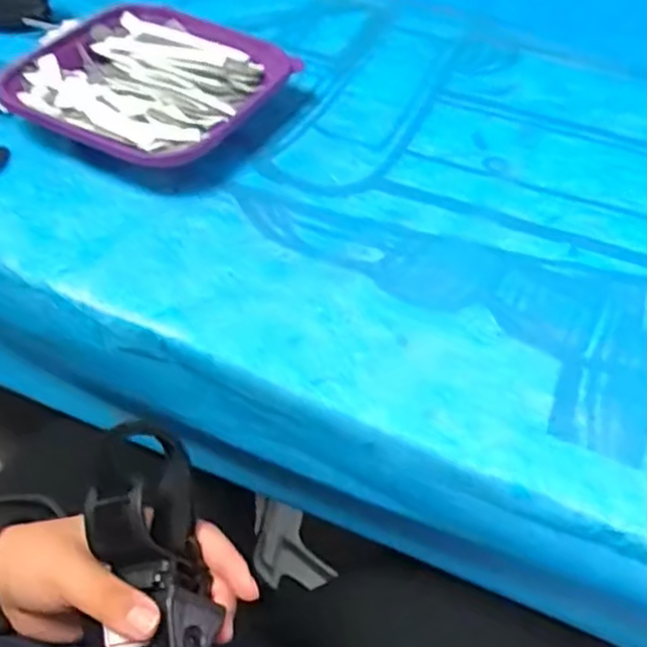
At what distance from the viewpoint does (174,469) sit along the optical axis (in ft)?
1.186

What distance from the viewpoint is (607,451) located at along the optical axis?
16.26 inches

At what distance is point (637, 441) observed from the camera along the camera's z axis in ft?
1.374

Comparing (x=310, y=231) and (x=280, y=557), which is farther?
(x=280, y=557)

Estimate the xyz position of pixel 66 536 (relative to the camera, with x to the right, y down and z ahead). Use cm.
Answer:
(-12.5, 10.4, 35.6)

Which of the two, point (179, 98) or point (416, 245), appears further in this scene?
point (179, 98)

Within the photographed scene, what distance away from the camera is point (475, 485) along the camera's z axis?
403 millimetres

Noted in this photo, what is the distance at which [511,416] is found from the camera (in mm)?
423

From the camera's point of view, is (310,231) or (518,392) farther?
(310,231)

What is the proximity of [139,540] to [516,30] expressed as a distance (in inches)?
25.48

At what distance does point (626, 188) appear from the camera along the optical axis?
0.587 metres

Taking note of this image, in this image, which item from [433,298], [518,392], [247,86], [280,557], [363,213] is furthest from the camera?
[280,557]

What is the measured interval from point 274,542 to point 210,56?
669mm

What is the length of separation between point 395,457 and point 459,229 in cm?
19.5

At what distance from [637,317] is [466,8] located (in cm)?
46.5

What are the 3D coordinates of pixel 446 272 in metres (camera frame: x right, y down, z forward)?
(0.086, -0.035, 0.502)

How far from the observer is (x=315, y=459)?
457mm

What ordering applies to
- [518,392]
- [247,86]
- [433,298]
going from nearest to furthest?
[518,392] < [433,298] < [247,86]

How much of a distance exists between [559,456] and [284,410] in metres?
0.162

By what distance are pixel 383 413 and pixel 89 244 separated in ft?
0.774

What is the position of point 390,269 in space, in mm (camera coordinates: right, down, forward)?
(47, -38, 504)

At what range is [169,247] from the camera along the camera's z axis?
19.85 inches

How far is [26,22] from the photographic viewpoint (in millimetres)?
682
